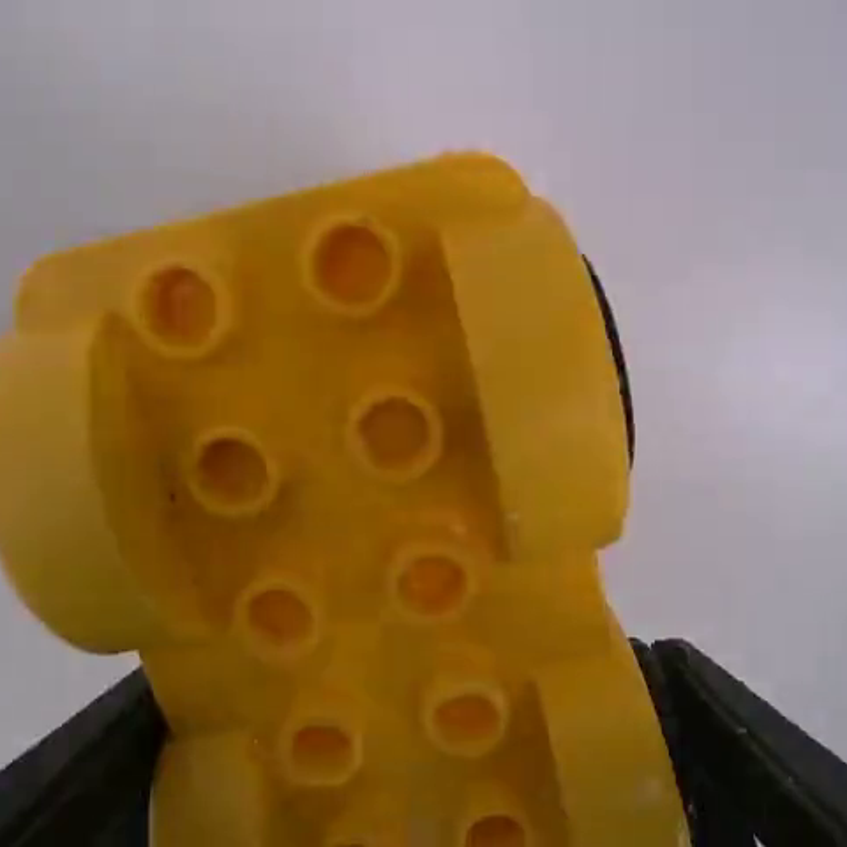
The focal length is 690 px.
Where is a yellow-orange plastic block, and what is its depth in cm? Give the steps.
Position in the image: (304, 450)
Opposite edges: (15, 582), (626, 491)
Span in the image = √((626 - 15)² + (582 - 491)²) = 618 px
Real span ≈ 5.4 cm
Distance from the camera = focal length · real span / span in the image = 690 · 5.4 / 618 = 6.0 cm
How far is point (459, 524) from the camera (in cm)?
6.8
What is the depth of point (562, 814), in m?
0.071
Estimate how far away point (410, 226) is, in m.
0.063
